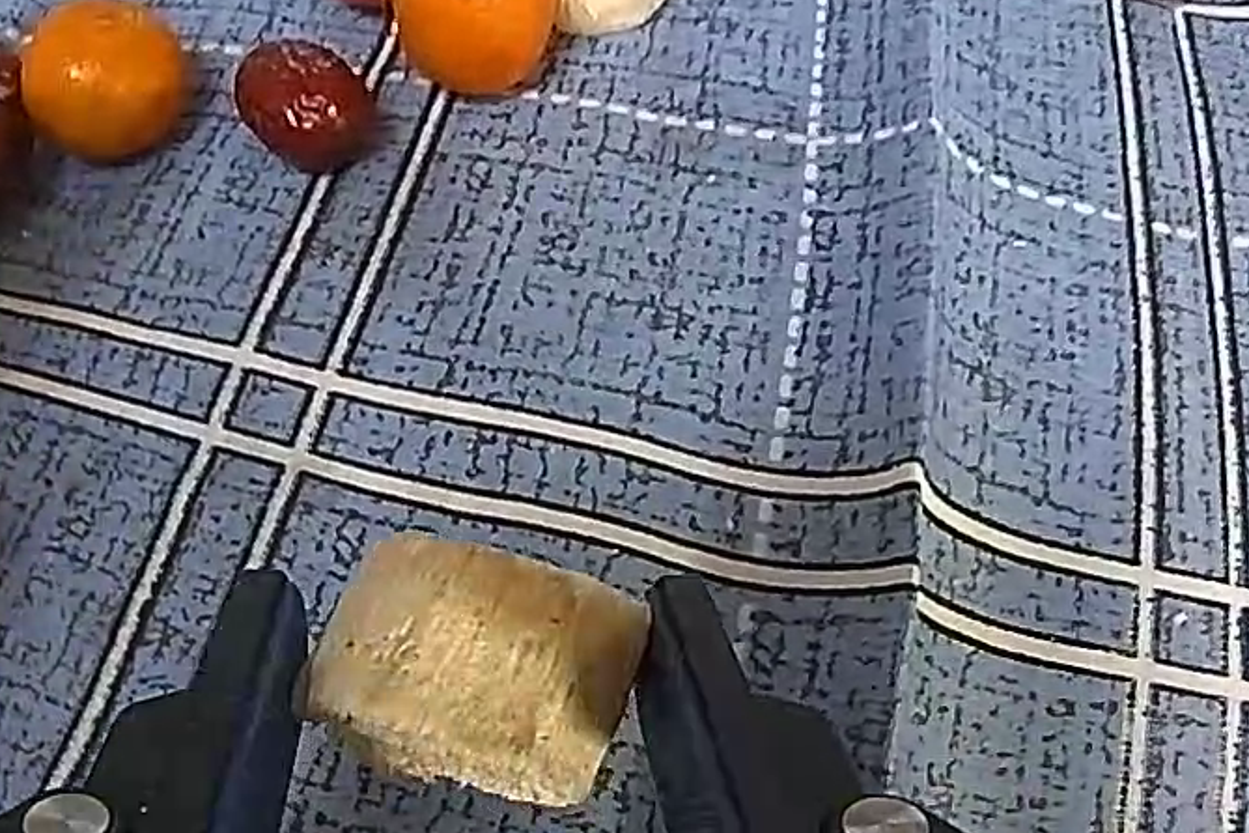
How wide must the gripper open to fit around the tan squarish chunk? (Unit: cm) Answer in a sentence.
Measured across, the tan squarish chunk comes to 2.9cm.

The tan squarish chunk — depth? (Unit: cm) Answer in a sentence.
From the lens, the tan squarish chunk is about 10.0cm away.

